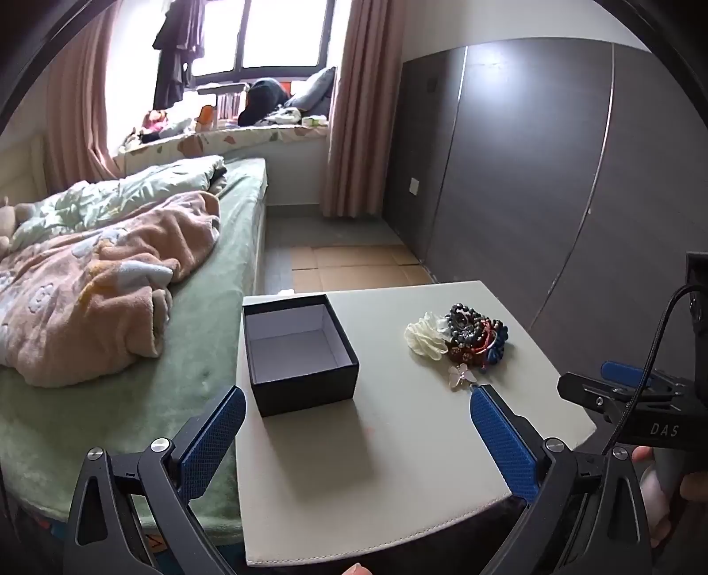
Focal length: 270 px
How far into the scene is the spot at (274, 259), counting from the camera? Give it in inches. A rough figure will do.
53 inches
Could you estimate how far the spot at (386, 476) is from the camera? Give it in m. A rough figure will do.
0.22 meters
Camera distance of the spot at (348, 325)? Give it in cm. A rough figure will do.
38 centimeters
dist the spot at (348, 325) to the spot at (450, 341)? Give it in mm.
142 millimeters
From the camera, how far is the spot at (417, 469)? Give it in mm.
226 millimeters
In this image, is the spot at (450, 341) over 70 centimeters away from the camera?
no
